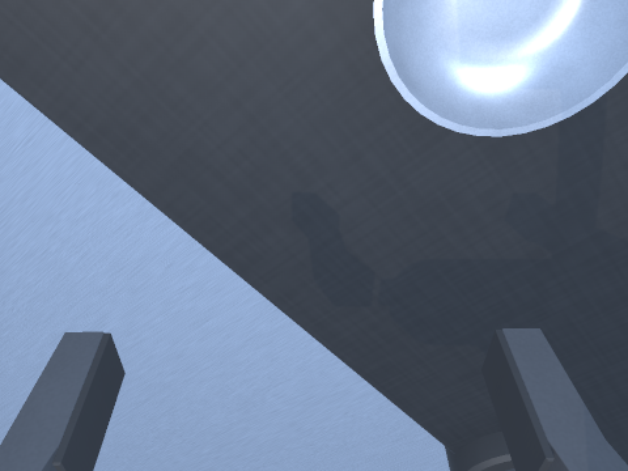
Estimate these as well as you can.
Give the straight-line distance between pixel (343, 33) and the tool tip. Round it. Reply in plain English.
Straight-line range from the fingertips to pixel (343, 33): 14 cm.

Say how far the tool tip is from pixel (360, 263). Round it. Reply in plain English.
Measured at the fingertips, my distance to pixel (360, 263) is 15 cm.

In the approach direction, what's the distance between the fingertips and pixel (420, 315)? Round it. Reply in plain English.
The approach-axis offset between the TCP and pixel (420, 315) is 12 cm.

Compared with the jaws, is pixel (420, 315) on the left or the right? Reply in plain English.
To bring the tool in line with pixel (420, 315), nudge it right.

